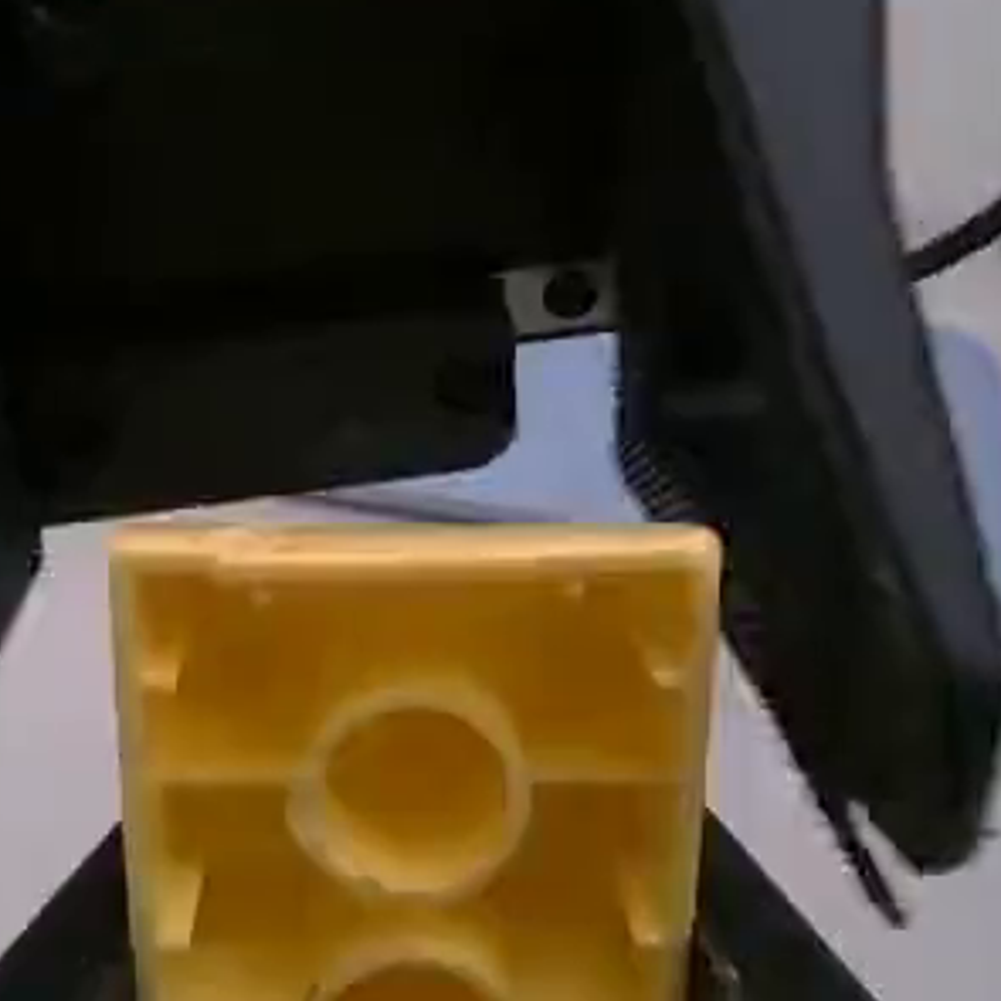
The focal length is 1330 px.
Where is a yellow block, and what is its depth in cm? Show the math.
Pixel: (415, 744)
Edges: (130, 865), (693, 865)
Apparent size = 693 - 130 = 563 px
Physical size ~ 3.0 cm
Depth = focal length * physical size / apparent size = 1330 * 3.0 / 563 = 7.1 cm
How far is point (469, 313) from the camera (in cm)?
13.8
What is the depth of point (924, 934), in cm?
40.7
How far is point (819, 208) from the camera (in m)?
0.078
